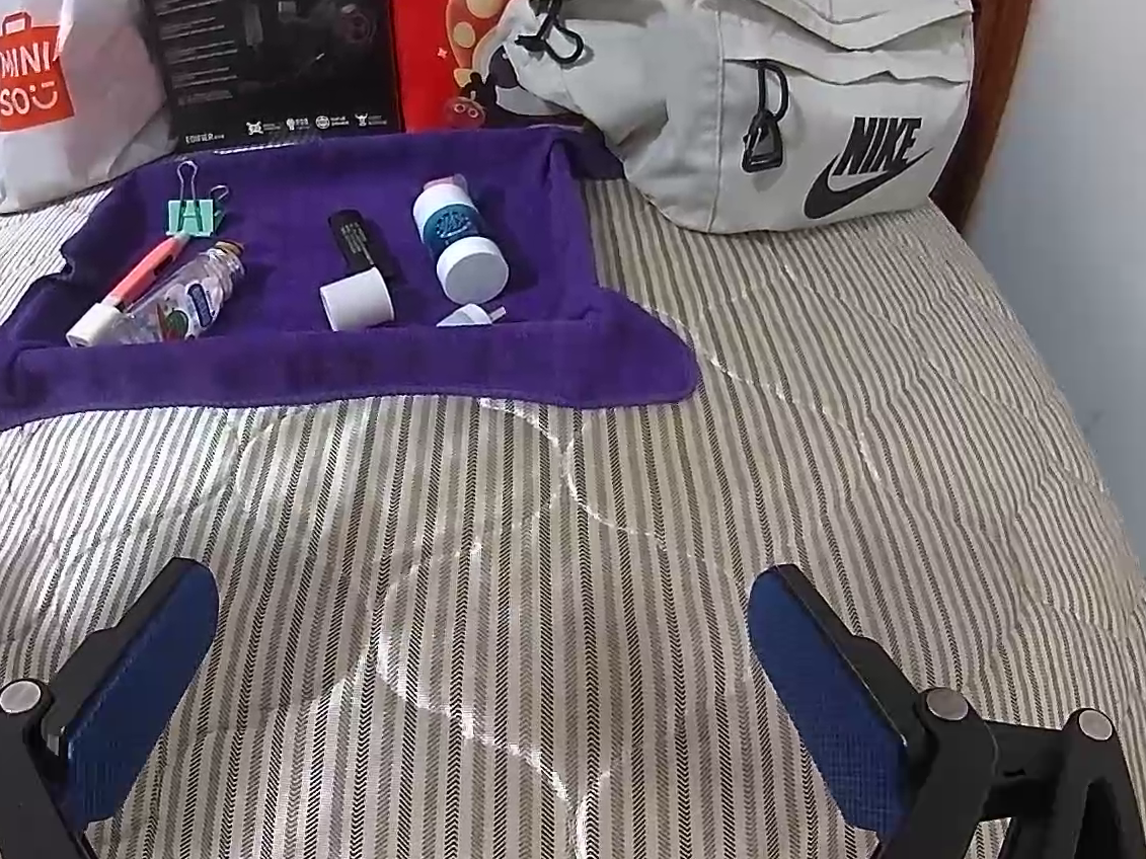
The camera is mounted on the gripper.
### Width of the white cap seen at x=474, y=270 please. Measure in cm. Format: JSON
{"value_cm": 3.5}

### How far from the purple towel seen at x=570, y=343 is the white cap seen at x=474, y=270? Measure in cm. Format: JSON
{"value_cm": 7.5}

